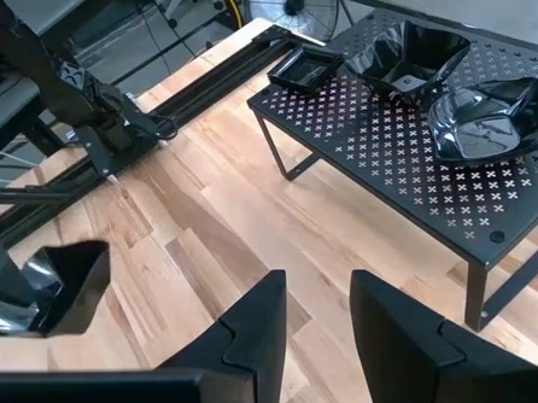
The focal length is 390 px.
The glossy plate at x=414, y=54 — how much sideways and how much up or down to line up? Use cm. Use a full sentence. Centering the claw on the glossy plate at x=414, y=54 means moving it 12.1 centimetres to the right and 7.1 centimetres up.
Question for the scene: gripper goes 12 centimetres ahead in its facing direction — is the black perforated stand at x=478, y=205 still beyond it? yes
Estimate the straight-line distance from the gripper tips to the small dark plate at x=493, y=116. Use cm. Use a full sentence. The separation between the fingertips and the small dark plate at x=493, y=116 measures 25.6 centimetres.
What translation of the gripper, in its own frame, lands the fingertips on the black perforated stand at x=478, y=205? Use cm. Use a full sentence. The hand-frame displacement from the fingertips to the black perforated stand at x=478, y=205 is 13.4 centimetres to the right, 4.0 centimetres down and 18.4 centimetres forward.
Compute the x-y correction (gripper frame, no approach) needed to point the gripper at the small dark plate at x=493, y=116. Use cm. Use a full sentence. In the tool frame, pointing the fingers straight at the small dark plate at x=493, y=116 calls for a shift of 14.7 centimetres to the right and 2.4 centimetres up.
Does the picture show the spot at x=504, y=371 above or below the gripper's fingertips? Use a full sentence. The spot at x=504, y=371 appears below the gripper's fingertips in the picture.
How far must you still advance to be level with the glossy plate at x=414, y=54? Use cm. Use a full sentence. The approach-axis offset between the TCP and the glossy plate at x=414, y=54 is 33.9 centimetres.
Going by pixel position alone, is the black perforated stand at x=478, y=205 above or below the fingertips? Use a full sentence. The black perforated stand at x=478, y=205 appears above the fingertips in the picture.
